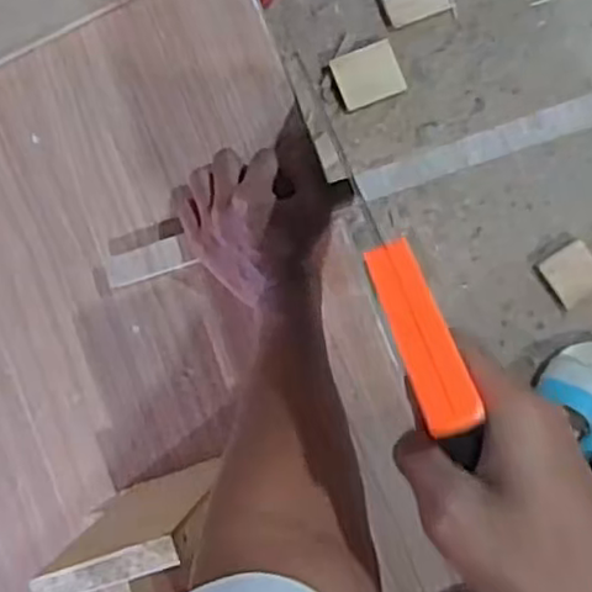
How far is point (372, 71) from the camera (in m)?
1.341
